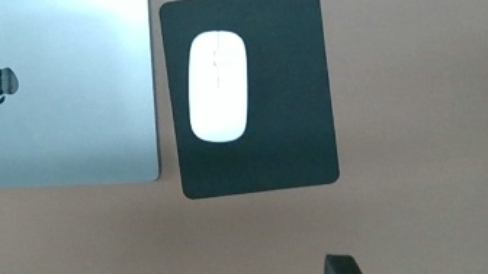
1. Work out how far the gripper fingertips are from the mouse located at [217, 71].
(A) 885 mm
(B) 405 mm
(B)
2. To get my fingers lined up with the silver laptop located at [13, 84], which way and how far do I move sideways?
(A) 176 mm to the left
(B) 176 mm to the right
(A)
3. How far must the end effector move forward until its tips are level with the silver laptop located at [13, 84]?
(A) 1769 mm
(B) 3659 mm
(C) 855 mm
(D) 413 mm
(D)
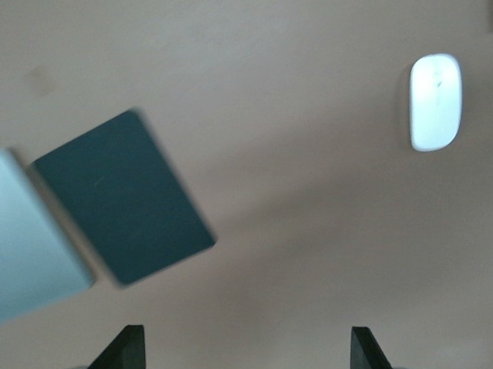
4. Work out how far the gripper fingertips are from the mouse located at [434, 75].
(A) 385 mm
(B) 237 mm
(A)
